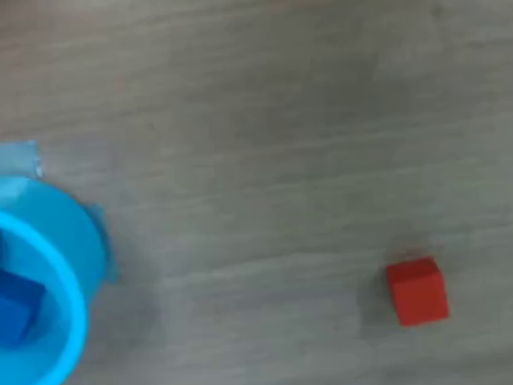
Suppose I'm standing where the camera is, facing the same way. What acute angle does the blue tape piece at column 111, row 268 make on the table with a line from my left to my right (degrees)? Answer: 80
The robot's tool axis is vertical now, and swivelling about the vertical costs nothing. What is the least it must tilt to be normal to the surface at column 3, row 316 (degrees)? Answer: 5
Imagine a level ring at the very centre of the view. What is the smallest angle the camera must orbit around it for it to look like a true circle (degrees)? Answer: 17
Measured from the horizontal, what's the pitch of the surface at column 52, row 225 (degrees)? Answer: 81
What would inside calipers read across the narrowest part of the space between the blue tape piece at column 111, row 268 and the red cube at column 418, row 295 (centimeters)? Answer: 13.9
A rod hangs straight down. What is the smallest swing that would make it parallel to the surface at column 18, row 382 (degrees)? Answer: 0
